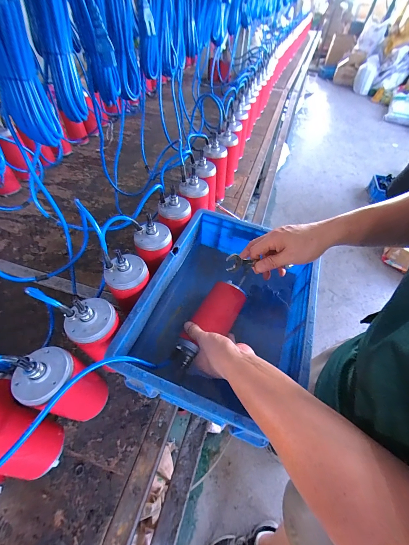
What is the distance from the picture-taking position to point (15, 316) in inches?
21.71

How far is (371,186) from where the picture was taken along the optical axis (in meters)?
2.136

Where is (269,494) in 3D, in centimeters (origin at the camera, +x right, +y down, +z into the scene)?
(26.2, 89.5, 96.8)

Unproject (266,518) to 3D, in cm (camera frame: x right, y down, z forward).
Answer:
(23.7, 94.3, 91.9)

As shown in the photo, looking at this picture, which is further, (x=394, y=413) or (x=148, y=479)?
(x=148, y=479)

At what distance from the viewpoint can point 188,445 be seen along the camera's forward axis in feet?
1.373

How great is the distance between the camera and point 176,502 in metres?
0.370

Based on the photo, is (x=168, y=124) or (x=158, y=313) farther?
(x=168, y=124)

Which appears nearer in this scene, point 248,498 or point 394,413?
point 394,413

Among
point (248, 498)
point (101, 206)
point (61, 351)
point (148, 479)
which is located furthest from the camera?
point (248, 498)

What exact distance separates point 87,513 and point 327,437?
1.246 feet

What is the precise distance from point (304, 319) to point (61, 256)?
0.640 metres

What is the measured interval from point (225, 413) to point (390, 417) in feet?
0.607

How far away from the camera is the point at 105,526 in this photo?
0.351 meters

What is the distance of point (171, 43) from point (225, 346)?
2.739 feet

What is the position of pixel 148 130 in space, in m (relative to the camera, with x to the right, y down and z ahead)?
(-0.275, -0.701, 1.185)

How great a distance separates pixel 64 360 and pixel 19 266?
44.9 cm

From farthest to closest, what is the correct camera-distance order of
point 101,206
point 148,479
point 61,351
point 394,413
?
point 101,206
point 148,479
point 61,351
point 394,413

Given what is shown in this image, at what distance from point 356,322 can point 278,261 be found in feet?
4.288

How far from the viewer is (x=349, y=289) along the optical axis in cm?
155.1

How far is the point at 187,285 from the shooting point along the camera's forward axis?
56.1 centimetres

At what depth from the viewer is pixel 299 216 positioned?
6.744ft

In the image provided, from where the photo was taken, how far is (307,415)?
251mm
